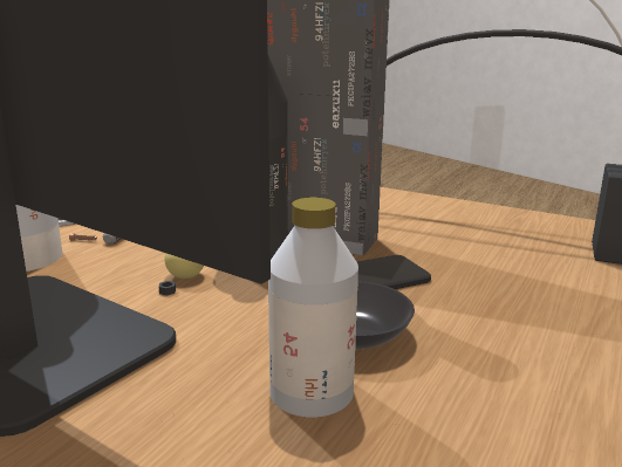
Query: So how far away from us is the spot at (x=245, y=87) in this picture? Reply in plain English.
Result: Measured from the camera, the spot at (x=245, y=87) is 12.1 in away.
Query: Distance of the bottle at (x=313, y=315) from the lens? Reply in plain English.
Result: The distance between the lens and the bottle at (x=313, y=315) is 16.3 in.
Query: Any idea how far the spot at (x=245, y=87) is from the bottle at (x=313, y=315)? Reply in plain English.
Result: In the real scene, the spot at (x=245, y=87) and the bottle at (x=313, y=315) are separated by 6.7 in, point to point.
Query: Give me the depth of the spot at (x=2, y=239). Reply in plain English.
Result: The photo places the spot at (x=2, y=239) at a depth of 18.3 in.
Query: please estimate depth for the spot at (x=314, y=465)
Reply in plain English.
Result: Relative to the camera, the spot at (x=314, y=465) sits at a depth of 15.6 in.
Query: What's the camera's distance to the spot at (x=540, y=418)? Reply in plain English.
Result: Seen from the camera, the spot at (x=540, y=418) lies at a depth of 17.4 in.
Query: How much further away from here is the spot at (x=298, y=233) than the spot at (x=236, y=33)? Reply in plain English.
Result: Seen from the camera, the spot at (x=298, y=233) lies further off than the spot at (x=236, y=33) by about 4.6 in.
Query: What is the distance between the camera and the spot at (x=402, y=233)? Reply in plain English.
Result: The distance between the lens and the spot at (x=402, y=233) is 31.5 in.
